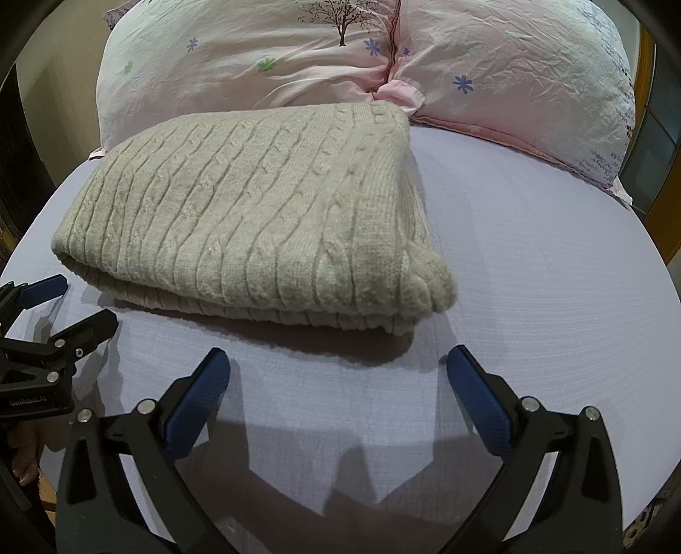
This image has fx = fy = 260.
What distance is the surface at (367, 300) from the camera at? ~83 millimeters
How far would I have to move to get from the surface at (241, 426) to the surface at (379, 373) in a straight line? ~60 millimeters
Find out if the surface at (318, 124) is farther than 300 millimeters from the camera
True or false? False
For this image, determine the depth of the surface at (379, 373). ~101 millimeters
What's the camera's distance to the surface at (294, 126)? ~138 millimeters
